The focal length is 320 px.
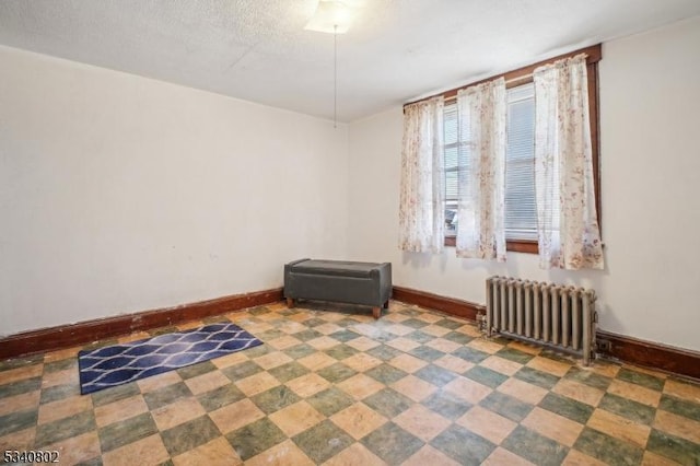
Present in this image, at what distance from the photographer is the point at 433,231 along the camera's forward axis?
3.71m

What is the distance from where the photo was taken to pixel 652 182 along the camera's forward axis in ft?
7.76

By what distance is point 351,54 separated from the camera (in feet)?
9.04

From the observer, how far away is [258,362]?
252 cm

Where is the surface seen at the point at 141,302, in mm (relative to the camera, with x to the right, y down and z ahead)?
(-2093, 698, 3244)

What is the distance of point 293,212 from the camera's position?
4391mm

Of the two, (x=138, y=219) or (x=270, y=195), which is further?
(x=270, y=195)

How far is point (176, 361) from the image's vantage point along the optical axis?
2.56 m

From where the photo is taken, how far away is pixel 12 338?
261cm

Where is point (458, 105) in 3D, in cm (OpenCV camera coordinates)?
(116, -135, 343)

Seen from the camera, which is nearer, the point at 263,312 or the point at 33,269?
the point at 33,269

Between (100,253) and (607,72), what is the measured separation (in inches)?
182

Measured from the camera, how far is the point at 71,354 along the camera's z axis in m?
2.67

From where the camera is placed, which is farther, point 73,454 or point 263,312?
point 263,312

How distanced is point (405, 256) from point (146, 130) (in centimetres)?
321

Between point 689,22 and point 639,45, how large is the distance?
263 millimetres

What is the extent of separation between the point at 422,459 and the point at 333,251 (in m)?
3.43

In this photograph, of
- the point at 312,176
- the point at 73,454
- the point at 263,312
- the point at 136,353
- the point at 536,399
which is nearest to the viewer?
the point at 73,454

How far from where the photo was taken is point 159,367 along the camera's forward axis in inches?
97.0

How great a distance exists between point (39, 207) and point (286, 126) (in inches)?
104

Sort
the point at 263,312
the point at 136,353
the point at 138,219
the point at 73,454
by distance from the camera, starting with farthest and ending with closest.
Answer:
the point at 263,312, the point at 138,219, the point at 136,353, the point at 73,454

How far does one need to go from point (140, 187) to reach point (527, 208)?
12.5 ft

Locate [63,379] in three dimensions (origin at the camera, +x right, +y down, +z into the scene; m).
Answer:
(-2.02, 1.03, 2.28)
